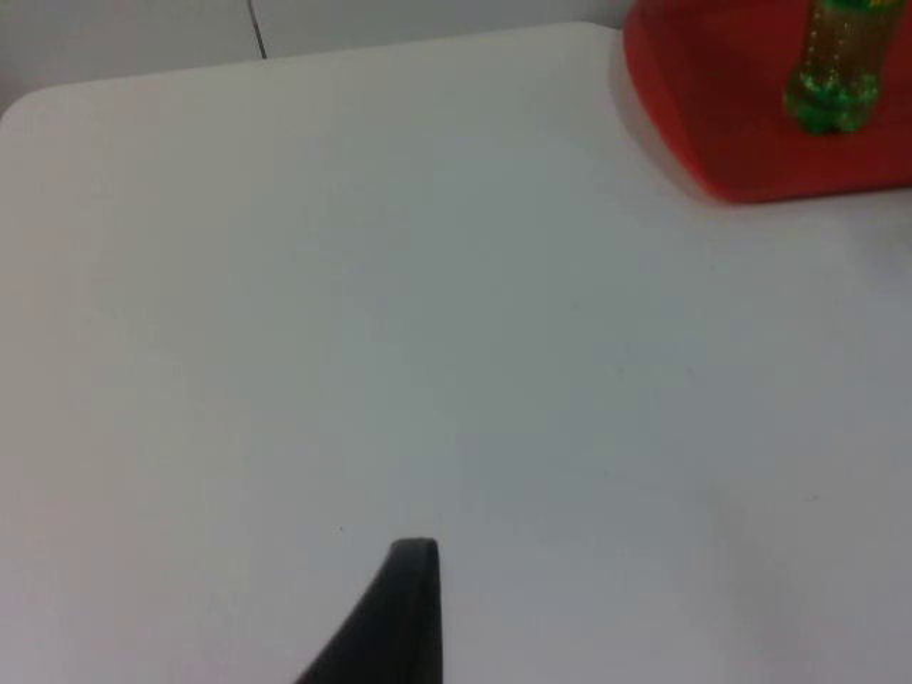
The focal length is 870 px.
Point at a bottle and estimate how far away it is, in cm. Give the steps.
Position in the image: (834, 84)
Opposite edges: (803, 51), (878, 72)
Size in the image = √((878 − 803)² + (72 − 51)²) = 78 px
Real size ≈ 5.2 cm
Depth = focal length × real size ÷ size in the image = 870 × 5.2 ÷ 78 = 58.0 cm
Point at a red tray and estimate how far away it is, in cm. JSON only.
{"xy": [710, 63], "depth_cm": 68.6}
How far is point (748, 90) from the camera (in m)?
0.660
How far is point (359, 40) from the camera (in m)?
0.733
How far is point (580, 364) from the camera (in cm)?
50.7
